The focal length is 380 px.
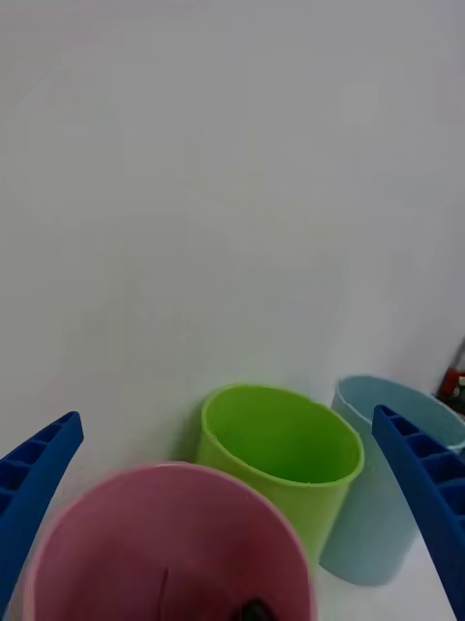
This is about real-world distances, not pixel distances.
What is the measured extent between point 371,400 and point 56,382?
1.417ft

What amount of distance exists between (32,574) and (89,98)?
10.71 inches

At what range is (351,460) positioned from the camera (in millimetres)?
375

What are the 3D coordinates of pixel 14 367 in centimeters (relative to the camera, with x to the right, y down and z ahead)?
(-14.5, 3.6, 25.2)

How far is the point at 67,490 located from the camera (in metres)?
0.322

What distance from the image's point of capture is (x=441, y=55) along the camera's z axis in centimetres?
47.5

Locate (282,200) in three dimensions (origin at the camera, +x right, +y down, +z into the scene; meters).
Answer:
(0.051, -0.111, 0.375)

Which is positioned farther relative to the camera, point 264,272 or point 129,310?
point 264,272

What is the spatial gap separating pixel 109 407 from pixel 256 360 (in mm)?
177

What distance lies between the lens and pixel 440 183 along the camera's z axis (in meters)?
0.592

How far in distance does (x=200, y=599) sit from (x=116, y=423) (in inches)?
6.15

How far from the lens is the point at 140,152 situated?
262 mm

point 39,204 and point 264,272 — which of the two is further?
point 264,272

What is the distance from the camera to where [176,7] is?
0.811 feet

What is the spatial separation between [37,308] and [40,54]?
147 millimetres

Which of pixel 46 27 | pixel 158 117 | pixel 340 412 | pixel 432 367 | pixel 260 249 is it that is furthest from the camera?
pixel 432 367

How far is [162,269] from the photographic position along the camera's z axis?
306mm

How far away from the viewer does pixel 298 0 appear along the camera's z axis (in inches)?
12.15

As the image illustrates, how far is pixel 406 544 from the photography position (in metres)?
0.469

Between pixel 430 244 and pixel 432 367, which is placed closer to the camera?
pixel 430 244

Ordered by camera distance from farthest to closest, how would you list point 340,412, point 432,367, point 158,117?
point 432,367
point 340,412
point 158,117

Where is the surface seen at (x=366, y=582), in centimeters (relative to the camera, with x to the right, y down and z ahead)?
(17.1, 34.1, 47.7)

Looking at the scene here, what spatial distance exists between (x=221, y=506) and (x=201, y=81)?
322mm
